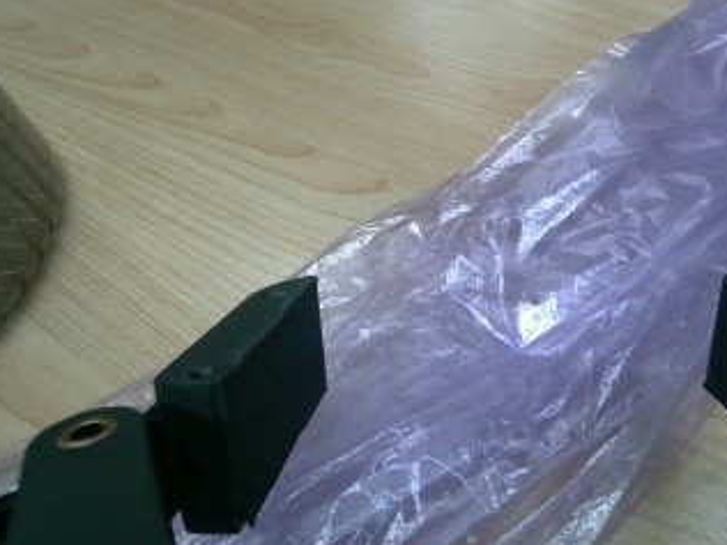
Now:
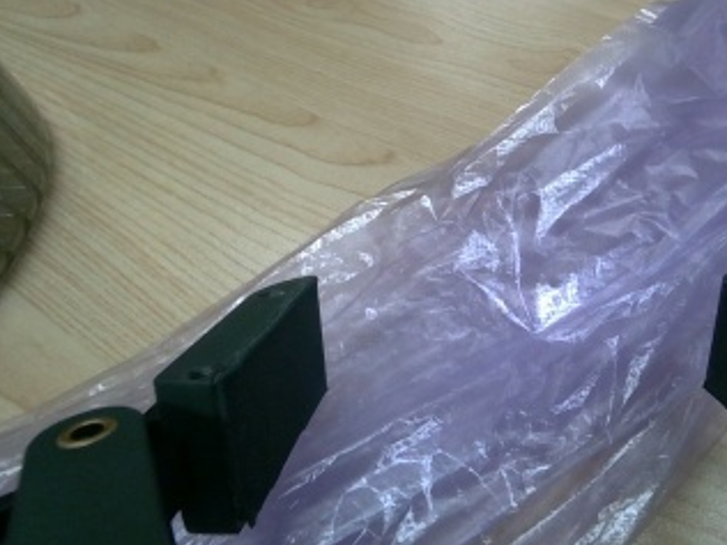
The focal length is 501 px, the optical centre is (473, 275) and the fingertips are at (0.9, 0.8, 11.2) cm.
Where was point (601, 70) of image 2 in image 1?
[575, 102]
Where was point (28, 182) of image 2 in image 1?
[41, 214]
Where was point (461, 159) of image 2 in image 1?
[447, 187]
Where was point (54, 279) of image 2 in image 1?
[65, 305]
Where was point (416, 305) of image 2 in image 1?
[406, 325]
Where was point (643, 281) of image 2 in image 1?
[617, 297]
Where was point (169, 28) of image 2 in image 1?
[172, 66]
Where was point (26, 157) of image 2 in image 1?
[39, 191]
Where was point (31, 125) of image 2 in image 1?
[43, 160]
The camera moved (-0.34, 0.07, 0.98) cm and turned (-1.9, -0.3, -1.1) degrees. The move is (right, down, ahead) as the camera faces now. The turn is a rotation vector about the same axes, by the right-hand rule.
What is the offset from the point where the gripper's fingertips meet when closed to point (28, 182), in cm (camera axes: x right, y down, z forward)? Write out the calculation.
Same point in image 1: (41, 214)
Lens distortion: small
Corrected for the turn = (41, 214) rotated by (1.9, 0.3, 1.1) degrees = (45, 189)
Disparity in x = 45 - 28 = 17 px
Pixels from centre = 45 - 473 = -428 px
Depth = (focal length × move right - pixels from centre × move ahead) / disparity = (501 × (-0.34) - (-428) × 0.98) / 17 = (-170.34 - (-419.44)) / 17 = 249.1 / 17 = 14.7 cm
Right of the camera = (x - centre x) × depth / focal length = (28 - 473) × 14.7 / 501 = -13.1 cm
Down from the camera = (y - centre y) × depth / focal length = (182 - 275) × 14.7 / 501 = -2.7 cm
Offset = (right, down, depth) - fingertips = (-13.1, -2.7, 14.7) - (0.9, 0.8, 11.2) = (-14.0, -3.5, 3.5) cm
Would the fingertips close on that exact spot? no
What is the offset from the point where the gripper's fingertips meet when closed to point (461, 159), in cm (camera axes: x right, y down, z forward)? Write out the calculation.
Same point in image 1: (447, 187)
Lens distortion: small
Corrected for the turn = (447, 187) rotated by (1.9, 0.3, 1.1) degrees = (451, 169)
Disparity in x = 451 - 461 = -10 px
Pixels from centre = 451 - 473 = -22 px
Depth = (focal length × move right - pixels from centre × move ahead) / disparity = (501 × (-0.34) - (-22) × 0.98) / (-10) = (-170.34 - (-21.56)) / (-10) = -148.78 / (-10) = 14.9 cm
Right of the camera = (x - centre x) × depth / focal length = (461 - 473) × 14.9 / 501 = -0.4 cm
Down from the camera = (y - centre y) × depth / focal length = (159 - 275) × 14.9 / 501 = -3.4 cm
Offset = (right, down, depth) - fingertips = (-0.4, -3.4, 14.9) - (0.9, 0.8, 11.2) = (-1.3, -4.2, 3.7) cm
Would the fingertips close on that exact spot? no
